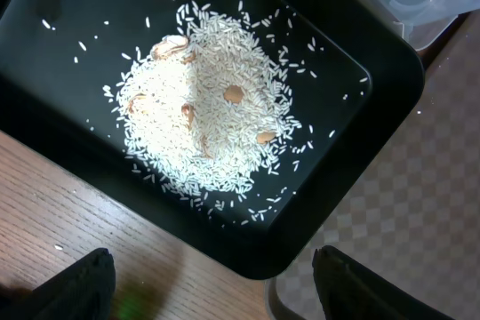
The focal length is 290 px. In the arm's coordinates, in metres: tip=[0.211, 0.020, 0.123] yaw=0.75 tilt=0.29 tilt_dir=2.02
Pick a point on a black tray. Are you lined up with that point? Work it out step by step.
Black tray: pixel (52, 85)
Going straight down, the gripper lands at: (195, 173)
Gap right in the picture ≈ -0.102 m
Gap up in the picture ≈ 0.065 m
Picture right, in the arm's axes = (cos(yaw), sin(yaw)) = (cos(0.75), sin(0.75)) = (0.732, 0.682)
Picture up, in the arm's axes = (-sin(yaw), cos(yaw)) = (-0.682, 0.732)
Move = gap right * picture right + gap up * picture up = -0.102 * (0.732, 0.682) + 0.065 * (-0.682, 0.732) = (-0.119, -0.022) m
Goal = tip + move = (0.211, 0.020) + (-0.119, -0.022) = (0.092, -0.002) m
Distance to move = sqrt((-0.119)^2 + (-0.022)^2) = 0.121 m
Lined up (within 0.02 m)? 0.121 >= 0.02, so no
